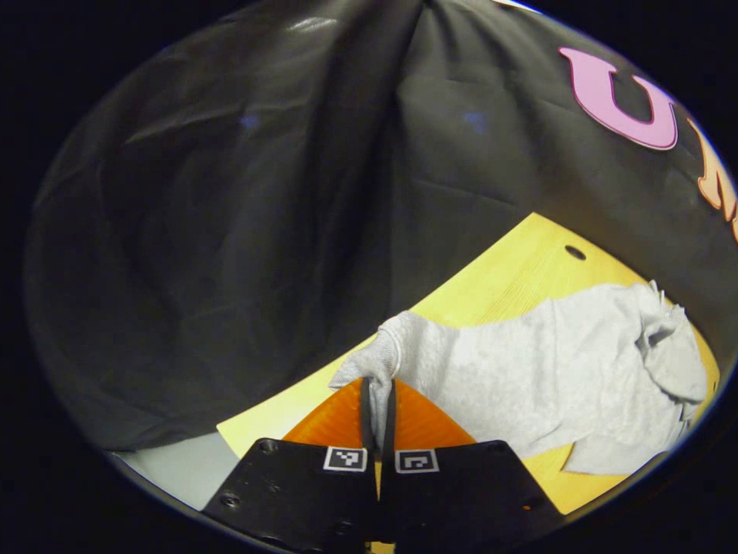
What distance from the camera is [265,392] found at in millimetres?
669

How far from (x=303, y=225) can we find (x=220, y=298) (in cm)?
26.0

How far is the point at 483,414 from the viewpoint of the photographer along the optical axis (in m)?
0.153

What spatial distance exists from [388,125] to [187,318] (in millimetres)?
725

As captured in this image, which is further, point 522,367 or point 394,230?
point 394,230

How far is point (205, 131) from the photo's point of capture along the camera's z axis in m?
0.256

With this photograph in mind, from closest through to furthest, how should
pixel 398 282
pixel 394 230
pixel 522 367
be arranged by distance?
1. pixel 522 367
2. pixel 394 230
3. pixel 398 282

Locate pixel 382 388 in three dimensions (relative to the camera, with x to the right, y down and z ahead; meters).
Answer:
(0.007, 0.073, 0.129)

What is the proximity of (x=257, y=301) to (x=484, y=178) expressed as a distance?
676 millimetres

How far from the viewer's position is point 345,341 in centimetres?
89.8

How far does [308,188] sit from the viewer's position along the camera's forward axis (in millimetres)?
491

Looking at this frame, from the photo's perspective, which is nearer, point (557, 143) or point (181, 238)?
point (181, 238)

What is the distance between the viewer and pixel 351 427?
0.088m

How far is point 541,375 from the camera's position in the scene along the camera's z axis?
175mm

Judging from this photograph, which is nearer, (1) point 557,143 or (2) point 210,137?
(2) point 210,137

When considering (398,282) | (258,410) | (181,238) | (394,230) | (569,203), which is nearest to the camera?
(258,410)

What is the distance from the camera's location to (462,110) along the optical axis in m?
0.470

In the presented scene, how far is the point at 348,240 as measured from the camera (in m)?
0.684

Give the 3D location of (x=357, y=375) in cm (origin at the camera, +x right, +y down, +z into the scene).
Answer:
(-0.8, 7.4, 15.2)

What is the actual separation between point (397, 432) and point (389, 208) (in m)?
0.738

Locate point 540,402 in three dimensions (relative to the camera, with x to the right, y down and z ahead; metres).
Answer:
(0.150, 0.127, 0.152)

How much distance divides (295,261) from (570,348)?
56.2 centimetres

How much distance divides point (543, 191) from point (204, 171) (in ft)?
2.455
